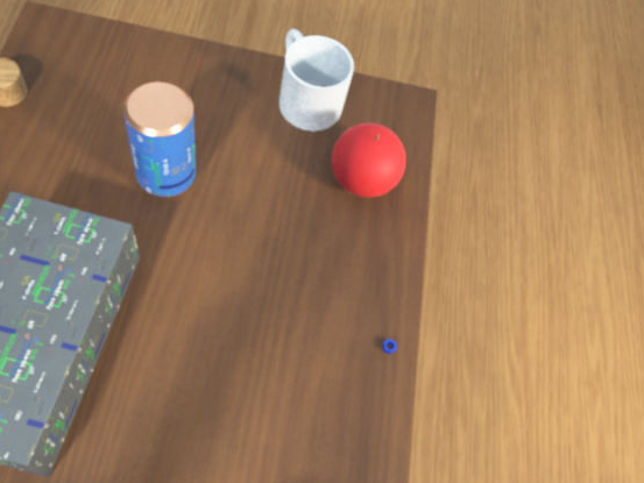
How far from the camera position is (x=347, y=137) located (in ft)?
2.319

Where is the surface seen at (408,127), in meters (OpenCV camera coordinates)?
(0.109, -0.145, 0.811)

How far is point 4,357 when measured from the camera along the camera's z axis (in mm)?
539

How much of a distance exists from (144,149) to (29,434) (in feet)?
0.911

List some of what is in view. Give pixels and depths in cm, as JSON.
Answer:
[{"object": "mug", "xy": [315, 70], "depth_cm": 80.0}, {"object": "can", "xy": [161, 137], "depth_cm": 61.3}, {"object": "cylinder", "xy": [2, 82], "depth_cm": 70.9}, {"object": "box", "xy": [19, 336], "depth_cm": 54.9}]

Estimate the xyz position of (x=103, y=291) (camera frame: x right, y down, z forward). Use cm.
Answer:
(-19.6, 4.5, 57.9)

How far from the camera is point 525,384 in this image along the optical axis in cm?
143.9

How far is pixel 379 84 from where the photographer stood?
2.742 feet

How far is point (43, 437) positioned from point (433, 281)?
3.640 ft

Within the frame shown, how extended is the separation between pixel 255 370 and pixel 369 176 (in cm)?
23.8

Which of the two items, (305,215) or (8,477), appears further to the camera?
(305,215)

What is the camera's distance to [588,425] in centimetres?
141.9

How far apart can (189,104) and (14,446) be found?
1.108 feet

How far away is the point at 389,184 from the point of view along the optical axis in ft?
2.335

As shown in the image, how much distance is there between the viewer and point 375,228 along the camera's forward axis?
2.422ft

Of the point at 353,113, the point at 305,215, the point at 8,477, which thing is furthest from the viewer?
the point at 353,113

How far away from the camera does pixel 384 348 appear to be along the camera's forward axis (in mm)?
668
